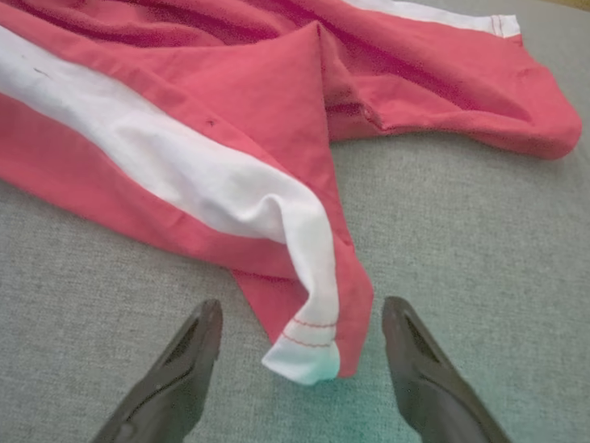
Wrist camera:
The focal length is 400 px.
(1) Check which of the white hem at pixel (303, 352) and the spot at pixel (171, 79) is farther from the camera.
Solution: The spot at pixel (171, 79)
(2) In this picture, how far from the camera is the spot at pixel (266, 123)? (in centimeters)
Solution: Approximately 15.5 centimetres
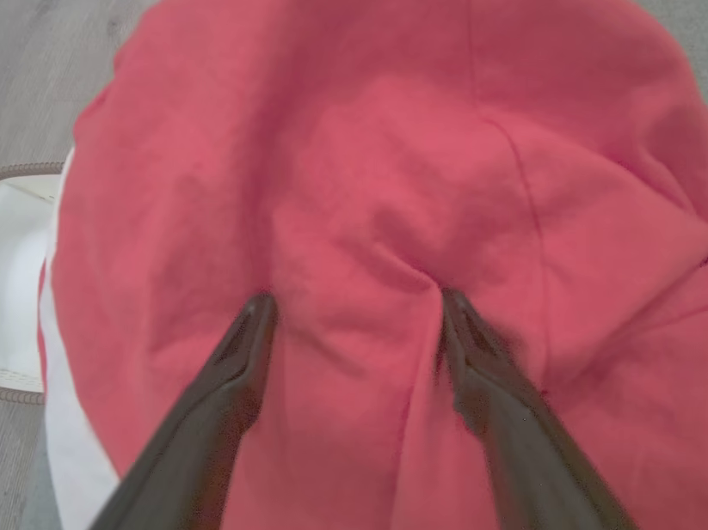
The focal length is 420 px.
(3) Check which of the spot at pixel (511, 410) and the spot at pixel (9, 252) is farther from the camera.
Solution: The spot at pixel (9, 252)
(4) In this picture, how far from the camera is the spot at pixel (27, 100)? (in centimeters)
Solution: Approximately 70.9 centimetres
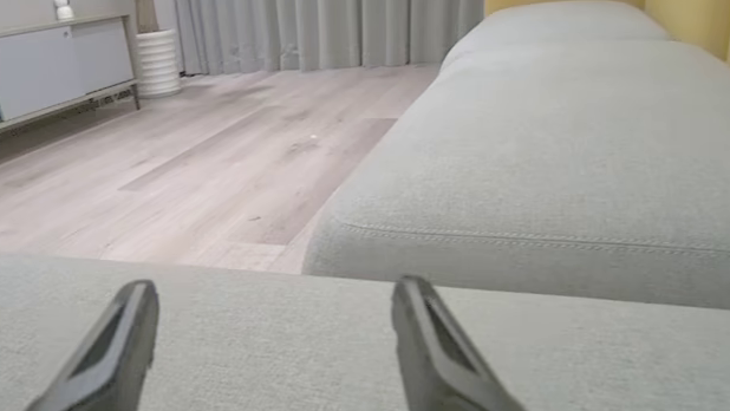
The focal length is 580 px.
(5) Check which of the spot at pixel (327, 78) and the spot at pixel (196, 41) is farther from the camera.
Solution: The spot at pixel (196, 41)
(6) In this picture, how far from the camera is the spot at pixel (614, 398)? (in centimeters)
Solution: Approximately 27.0 centimetres
